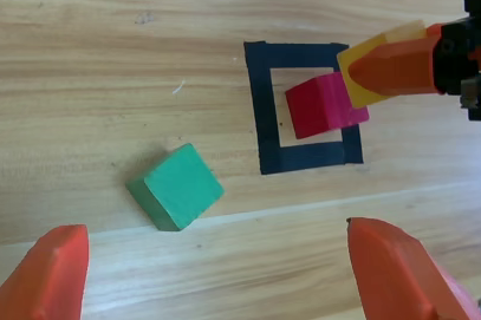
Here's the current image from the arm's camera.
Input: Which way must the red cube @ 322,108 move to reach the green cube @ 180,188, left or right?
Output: Left
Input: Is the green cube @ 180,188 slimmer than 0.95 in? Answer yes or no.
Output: No
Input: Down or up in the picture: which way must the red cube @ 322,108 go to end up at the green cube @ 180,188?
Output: Down
